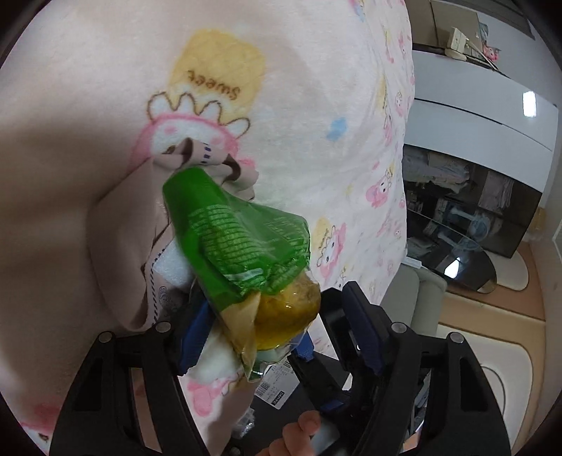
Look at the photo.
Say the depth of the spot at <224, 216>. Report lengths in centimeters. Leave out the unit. 7.7
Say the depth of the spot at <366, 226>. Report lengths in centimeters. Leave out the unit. 36.7
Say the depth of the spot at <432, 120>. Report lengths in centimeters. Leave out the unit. 111.8
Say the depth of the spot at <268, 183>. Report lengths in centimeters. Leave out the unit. 12.6
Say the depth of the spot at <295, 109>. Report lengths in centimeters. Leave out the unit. 9.7
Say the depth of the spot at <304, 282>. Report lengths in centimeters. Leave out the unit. 10.2
